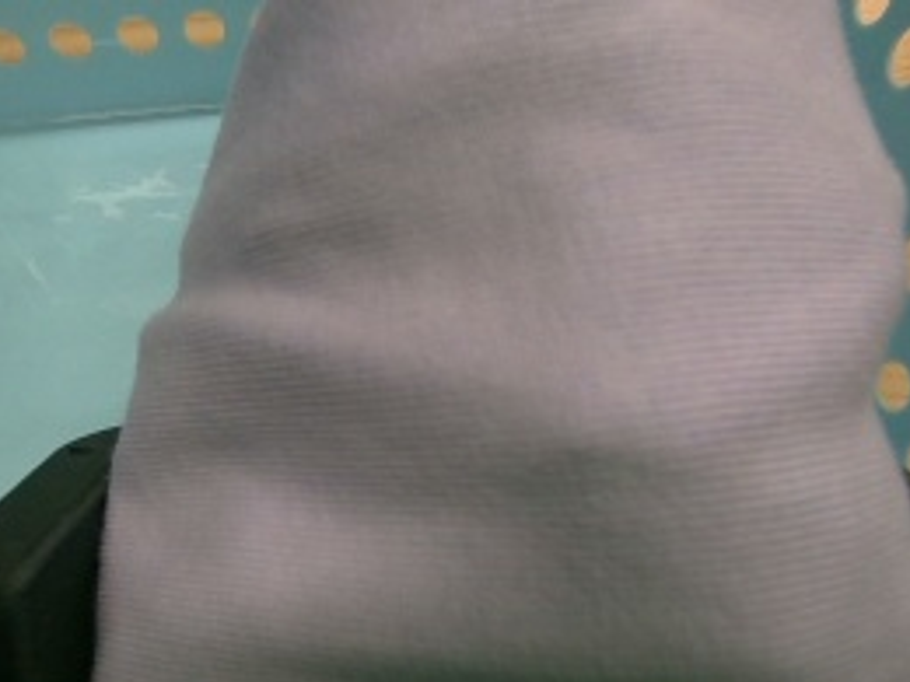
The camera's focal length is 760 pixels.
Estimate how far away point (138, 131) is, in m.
0.184
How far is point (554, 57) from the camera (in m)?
0.051
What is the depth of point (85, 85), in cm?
17.7
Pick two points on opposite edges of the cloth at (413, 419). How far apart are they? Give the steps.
True size: about 5.9 cm
Opposite edges: (127, 419), (880, 419)
Size in pixels = 880 - 127 = 753 px
